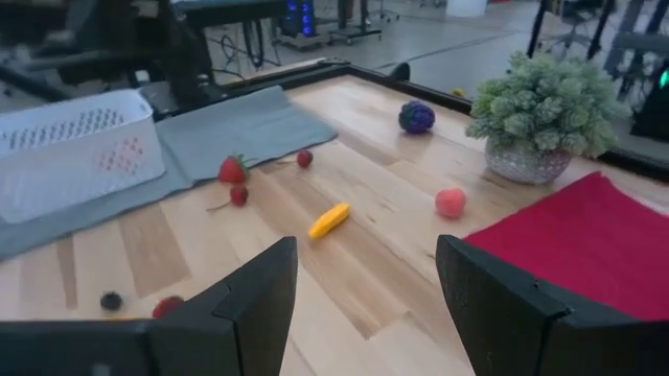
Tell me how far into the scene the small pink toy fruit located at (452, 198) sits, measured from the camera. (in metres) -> 0.353 metres
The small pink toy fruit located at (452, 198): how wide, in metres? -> 0.031 metres
